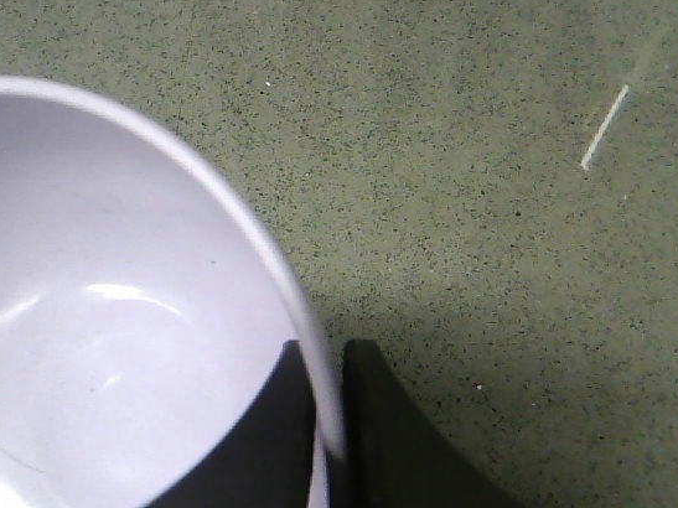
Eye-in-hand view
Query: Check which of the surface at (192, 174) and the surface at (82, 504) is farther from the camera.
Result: the surface at (82, 504)
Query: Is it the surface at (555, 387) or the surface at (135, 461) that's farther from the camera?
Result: the surface at (555, 387)
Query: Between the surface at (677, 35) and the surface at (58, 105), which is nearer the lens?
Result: the surface at (58, 105)
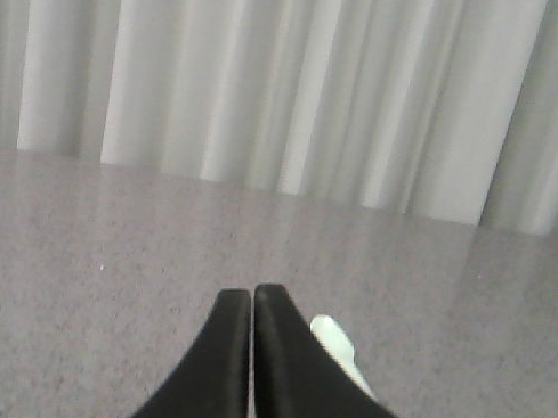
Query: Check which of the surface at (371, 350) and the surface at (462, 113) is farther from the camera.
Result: the surface at (462, 113)
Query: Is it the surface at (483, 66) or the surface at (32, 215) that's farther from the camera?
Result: the surface at (483, 66)
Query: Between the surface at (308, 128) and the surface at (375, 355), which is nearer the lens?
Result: the surface at (375, 355)
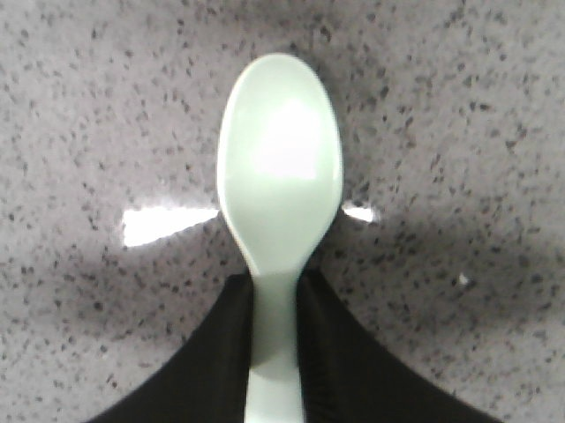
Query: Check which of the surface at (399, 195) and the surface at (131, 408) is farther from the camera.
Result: the surface at (399, 195)
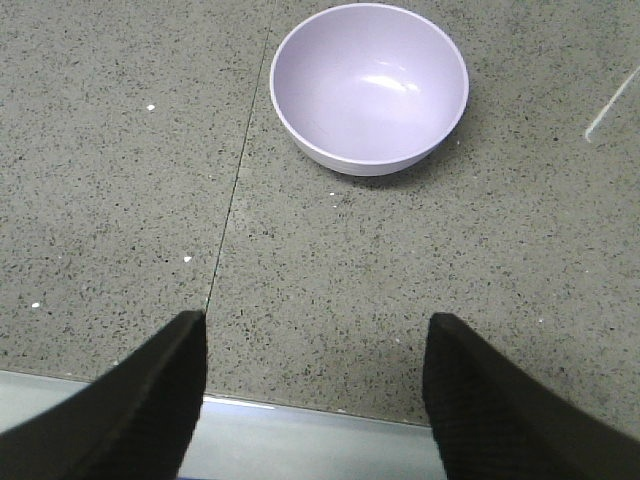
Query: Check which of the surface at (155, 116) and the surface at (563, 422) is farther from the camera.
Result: the surface at (155, 116)
